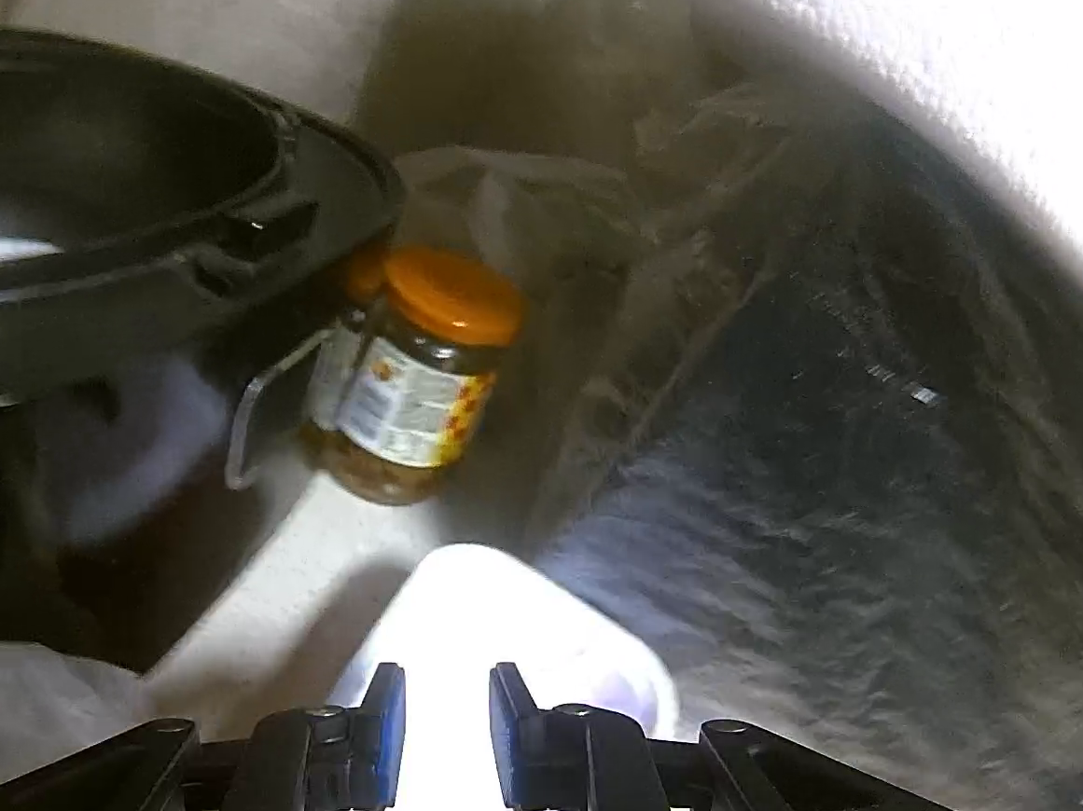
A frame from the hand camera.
Q1. Okay, and how long is the jar at [427, 367]? Answer in a sentence.
A1. Along its longest axis, the jar at [427, 367] measures 12.8 cm.

Q2. What depth would a depth sensor at the camera report for the jar at [427, 367]? Answer in a sentence.
A2. From the lens, the jar at [427, 367] is about 29.7 cm away.

Q3. Not the length, the width: how wide is the jar at [427, 367]? Answer in a sentence.
A3. Side to side, the width of the jar at [427, 367] is about 6.0 cm.

